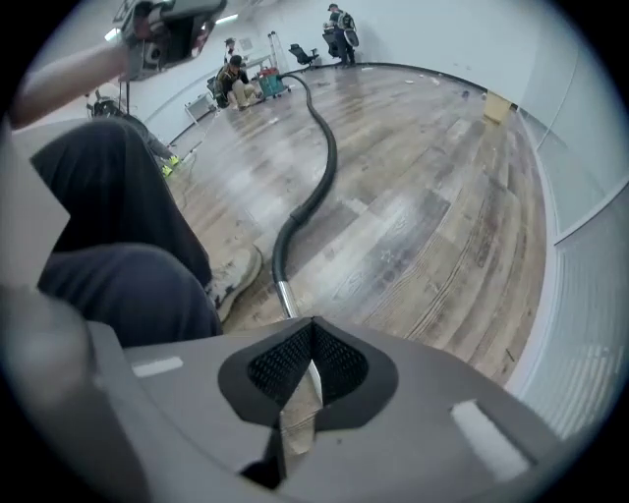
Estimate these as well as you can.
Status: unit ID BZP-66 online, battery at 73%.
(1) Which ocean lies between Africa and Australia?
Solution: The Indian Ocean lies between Africa and Australia.
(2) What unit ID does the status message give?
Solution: The unit ID is BZP-66.
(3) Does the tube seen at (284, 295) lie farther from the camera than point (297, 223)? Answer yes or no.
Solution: no
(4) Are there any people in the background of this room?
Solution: Yes, there are people at the far side of the room.
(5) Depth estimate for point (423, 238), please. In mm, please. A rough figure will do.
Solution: 360
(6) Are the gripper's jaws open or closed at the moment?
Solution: The gripper's jaws look partly open, with a gap between them and the tips close together.
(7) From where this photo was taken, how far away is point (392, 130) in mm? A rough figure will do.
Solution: 594
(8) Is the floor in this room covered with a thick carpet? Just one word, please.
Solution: No
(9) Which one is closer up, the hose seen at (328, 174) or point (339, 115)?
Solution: hose seen at (328, 174)
